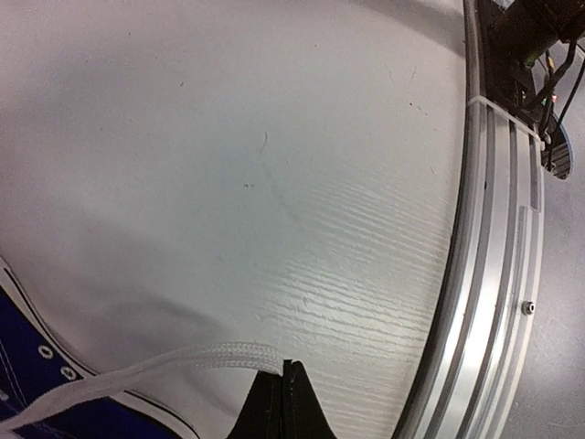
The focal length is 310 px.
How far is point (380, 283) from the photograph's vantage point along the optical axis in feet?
0.621

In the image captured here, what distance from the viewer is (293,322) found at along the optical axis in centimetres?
17.5

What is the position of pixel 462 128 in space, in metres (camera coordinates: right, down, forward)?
(0.155, -0.074, 0.235)

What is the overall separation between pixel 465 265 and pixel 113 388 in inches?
9.53

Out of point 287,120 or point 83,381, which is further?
point 287,120

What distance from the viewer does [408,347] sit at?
0.181m

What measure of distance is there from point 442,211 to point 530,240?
9.2 centimetres

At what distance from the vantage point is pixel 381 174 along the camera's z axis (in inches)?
8.20

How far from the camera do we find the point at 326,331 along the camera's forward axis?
0.579 ft

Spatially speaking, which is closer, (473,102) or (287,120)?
(287,120)

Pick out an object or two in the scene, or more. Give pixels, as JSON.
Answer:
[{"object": "flat woven lace", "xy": [183, 359]}]

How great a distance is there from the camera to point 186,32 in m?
0.213

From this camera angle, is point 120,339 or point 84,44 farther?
point 84,44

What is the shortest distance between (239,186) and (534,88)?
33.3 centimetres

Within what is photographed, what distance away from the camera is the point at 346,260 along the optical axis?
0.189 m

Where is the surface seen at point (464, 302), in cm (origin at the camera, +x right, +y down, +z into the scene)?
(12.5, 6.1, 18.5)

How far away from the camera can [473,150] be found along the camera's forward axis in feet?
0.736

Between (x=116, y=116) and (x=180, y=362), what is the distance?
0.542 feet
